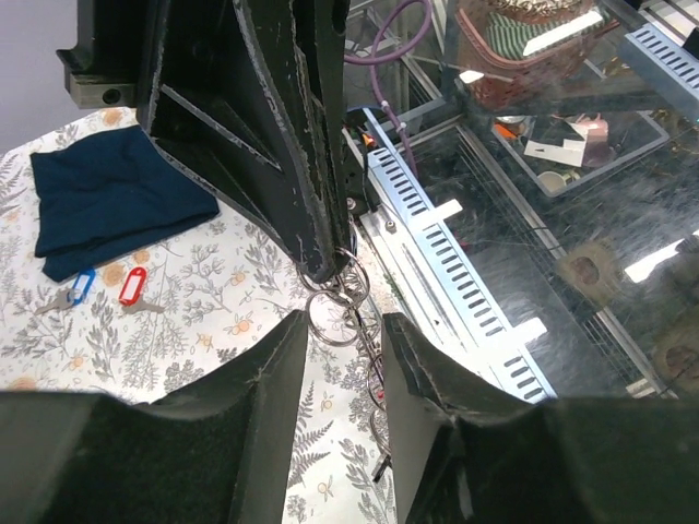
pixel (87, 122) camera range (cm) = 61.9
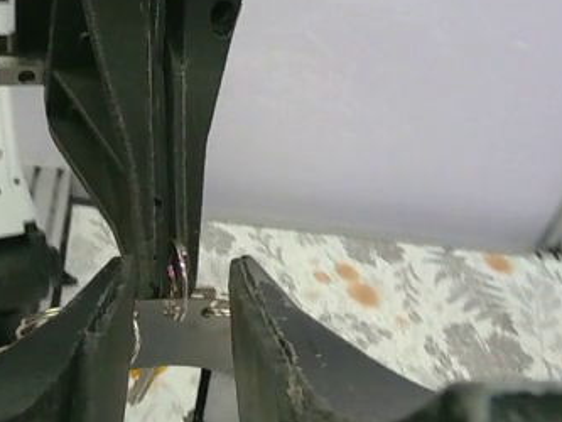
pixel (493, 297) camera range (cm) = 88.6
